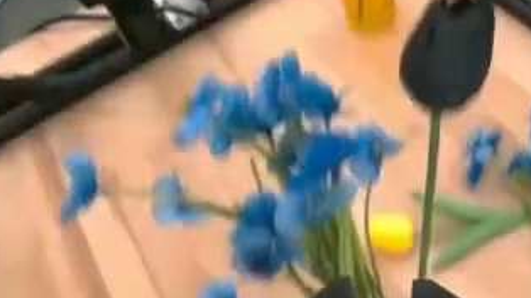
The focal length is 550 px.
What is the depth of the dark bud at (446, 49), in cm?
21.9
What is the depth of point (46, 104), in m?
0.692
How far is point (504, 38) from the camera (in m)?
0.624
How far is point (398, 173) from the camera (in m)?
0.556
